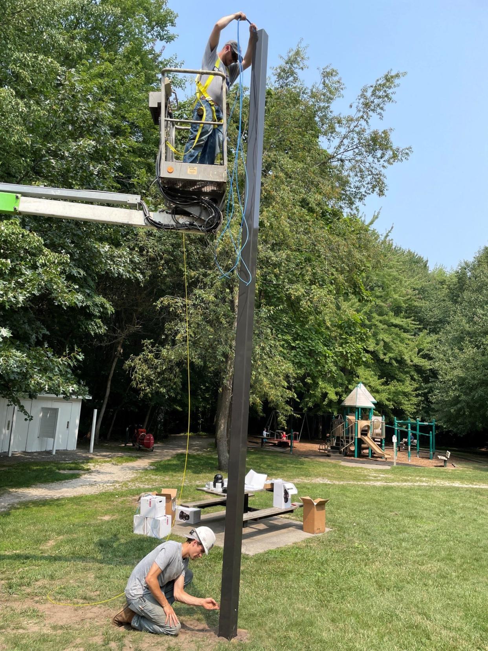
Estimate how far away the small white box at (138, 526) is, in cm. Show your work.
Endpoints: (139, 514), (138, 535)
Actual size ≈ 29.0 cm
Apparent size = √((139 - 138)² + (535 - 514)²) = 21 px
Focal length ≈ 520 px
Depth = focal length · actual size / apparent size = 520 · 29.0 / 21 = 718.1 cm
